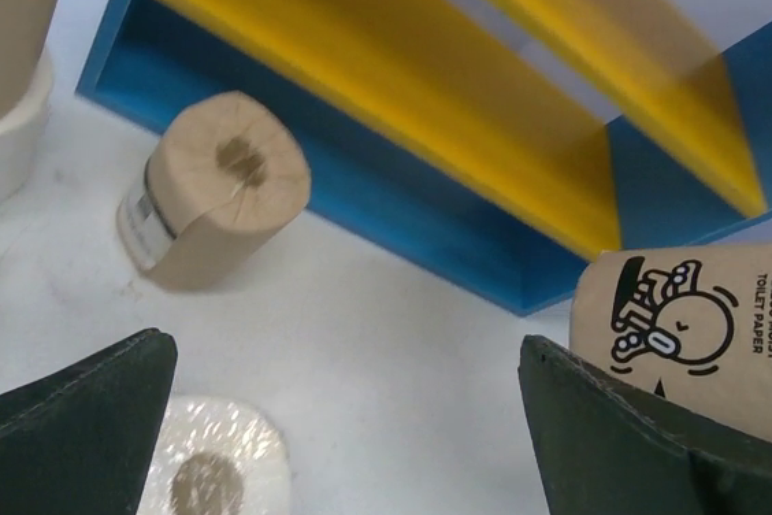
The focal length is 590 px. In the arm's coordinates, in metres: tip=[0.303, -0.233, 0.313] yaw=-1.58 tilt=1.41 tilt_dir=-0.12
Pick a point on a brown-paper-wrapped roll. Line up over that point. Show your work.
Brown-paper-wrapped roll: at (219, 193)
Spot straight below the gripper: (67, 488)
Error right in the picture ≈ 0.026 m
Error up in the picture ≈ 0.168 m
Picture right, in the arm's axes = (cos(yaw), sin(yaw)) = (cos(-1.58), sin(-1.58)) = (-0.009, -1.000)
Picture up, in the arm's axes = (-sin(yaw), cos(yaw)) = (1.000, -0.009)
Move = error right * picture right + error up * picture up = 0.026 * (-0.009, -1.000) + 0.168 * (1.000, -0.009) = (0.168, -0.028) m
Target = tip + move = (0.303, -0.233) + (0.168, -0.028) = (0.471, -0.261) m
Distance to move = sqrt(0.168^2 + (-0.028)^2) = 0.170 m
Lined up to begin with (within 0.02 m)? 0.170 >= 0.02, so no
